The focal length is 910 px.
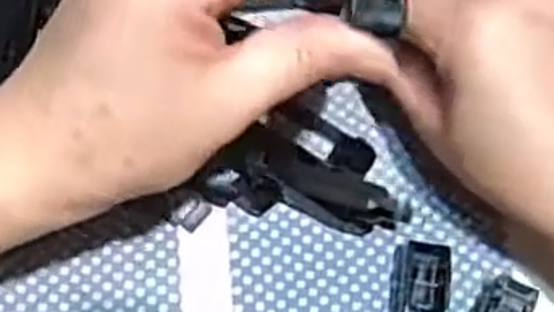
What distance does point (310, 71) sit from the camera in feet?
0.807

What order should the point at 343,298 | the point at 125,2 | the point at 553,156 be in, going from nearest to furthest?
the point at 125,2
the point at 553,156
the point at 343,298

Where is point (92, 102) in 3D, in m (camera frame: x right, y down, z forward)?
(-0.046, -0.013, 0.228)

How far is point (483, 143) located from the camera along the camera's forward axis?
0.298 metres

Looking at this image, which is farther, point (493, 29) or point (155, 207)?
point (155, 207)

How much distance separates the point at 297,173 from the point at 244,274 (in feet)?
0.145

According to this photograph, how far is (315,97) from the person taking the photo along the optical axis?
14.38 inches

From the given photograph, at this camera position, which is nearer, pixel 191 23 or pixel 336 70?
pixel 191 23

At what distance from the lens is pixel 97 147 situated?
23.3 centimetres

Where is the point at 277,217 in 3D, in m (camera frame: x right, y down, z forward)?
(0.000, 0.023, 0.345)

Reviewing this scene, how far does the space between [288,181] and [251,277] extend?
0.131 ft

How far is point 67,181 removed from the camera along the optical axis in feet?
0.779

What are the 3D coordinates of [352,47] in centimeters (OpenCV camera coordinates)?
(2.0, -2.9, 24.5)

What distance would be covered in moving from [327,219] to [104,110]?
13.7 cm

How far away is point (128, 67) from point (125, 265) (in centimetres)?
12.7

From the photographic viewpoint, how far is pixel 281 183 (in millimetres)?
349

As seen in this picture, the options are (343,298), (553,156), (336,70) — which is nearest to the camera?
(336,70)

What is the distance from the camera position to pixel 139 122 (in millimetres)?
233

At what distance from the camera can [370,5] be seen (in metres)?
0.243

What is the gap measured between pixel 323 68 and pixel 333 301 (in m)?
0.117

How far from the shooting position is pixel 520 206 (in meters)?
0.298

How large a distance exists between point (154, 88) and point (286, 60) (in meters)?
0.037

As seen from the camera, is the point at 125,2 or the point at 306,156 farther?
the point at 306,156
